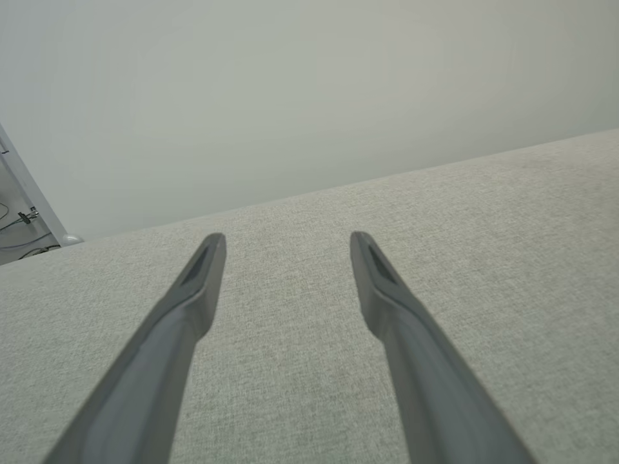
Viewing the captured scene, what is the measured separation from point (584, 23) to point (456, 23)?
0.747 ft

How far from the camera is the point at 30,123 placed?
444 millimetres

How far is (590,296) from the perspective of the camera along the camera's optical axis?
0.649 feet

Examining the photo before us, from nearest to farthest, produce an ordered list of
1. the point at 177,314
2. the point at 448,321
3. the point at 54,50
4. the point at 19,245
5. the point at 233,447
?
the point at 177,314 < the point at 233,447 < the point at 448,321 < the point at 54,50 < the point at 19,245

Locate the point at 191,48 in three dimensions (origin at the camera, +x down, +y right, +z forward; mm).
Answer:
(-269, -171, 434)

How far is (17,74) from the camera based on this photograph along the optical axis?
0.403m

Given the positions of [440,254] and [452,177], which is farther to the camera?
[452,177]

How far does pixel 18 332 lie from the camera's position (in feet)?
0.706

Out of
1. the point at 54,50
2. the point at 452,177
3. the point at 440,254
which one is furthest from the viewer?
the point at 54,50

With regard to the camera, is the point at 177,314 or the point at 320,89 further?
the point at 320,89

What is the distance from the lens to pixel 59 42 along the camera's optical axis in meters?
0.394

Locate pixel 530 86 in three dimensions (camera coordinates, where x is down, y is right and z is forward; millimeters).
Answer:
(-253, 384, 569)

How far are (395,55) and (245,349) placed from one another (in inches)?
19.49

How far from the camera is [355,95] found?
0.520 metres

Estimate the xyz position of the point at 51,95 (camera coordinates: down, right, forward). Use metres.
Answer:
(-0.211, -0.394, 0.428)

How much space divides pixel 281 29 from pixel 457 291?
1.405ft

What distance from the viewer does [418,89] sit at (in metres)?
0.535

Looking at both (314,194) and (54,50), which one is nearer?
(314,194)

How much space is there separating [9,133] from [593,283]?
0.727m

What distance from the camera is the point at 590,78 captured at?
0.581 meters

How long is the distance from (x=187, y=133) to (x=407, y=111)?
37.4 cm

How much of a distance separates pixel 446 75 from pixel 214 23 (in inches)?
14.78

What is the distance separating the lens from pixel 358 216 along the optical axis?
0.298 m
